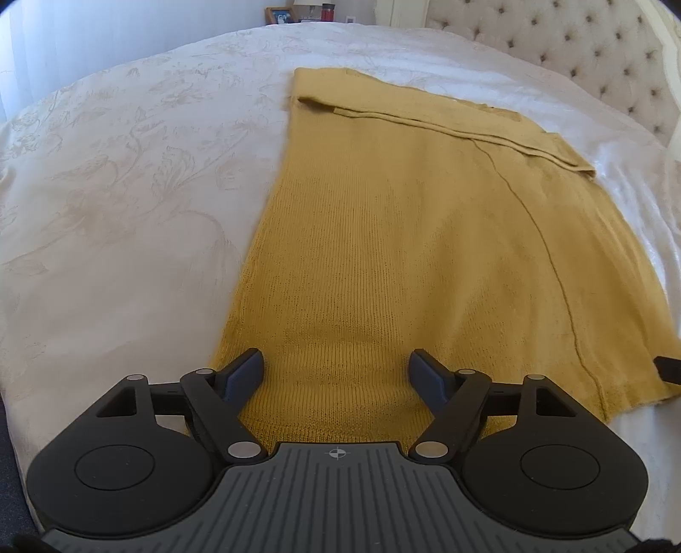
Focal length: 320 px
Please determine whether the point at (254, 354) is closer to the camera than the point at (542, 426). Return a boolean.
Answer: False
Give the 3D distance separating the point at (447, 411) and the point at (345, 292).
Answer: Estimated: 8.6 cm.
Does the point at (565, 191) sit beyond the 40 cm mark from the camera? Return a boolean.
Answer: False
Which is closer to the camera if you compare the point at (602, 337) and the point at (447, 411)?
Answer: The point at (447, 411) sits closer.
